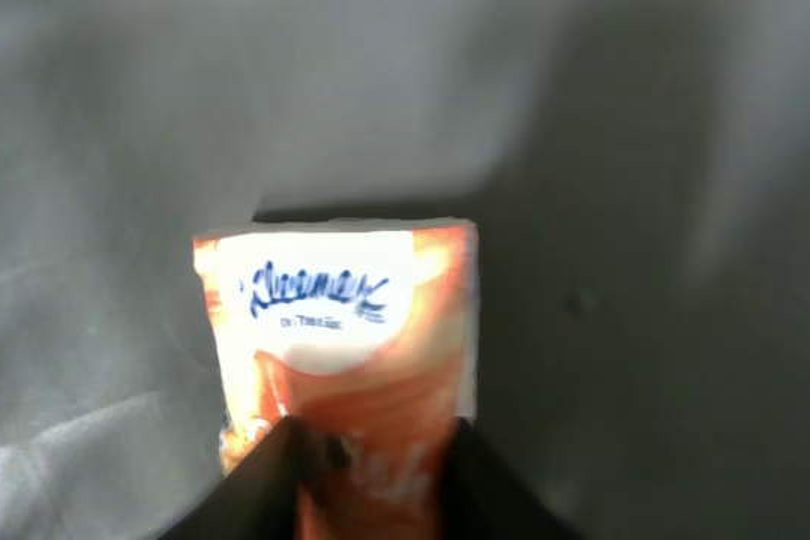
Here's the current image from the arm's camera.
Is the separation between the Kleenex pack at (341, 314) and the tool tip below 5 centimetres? Yes.
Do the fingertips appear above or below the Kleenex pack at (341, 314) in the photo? Below.
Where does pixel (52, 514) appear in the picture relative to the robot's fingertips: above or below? Below.
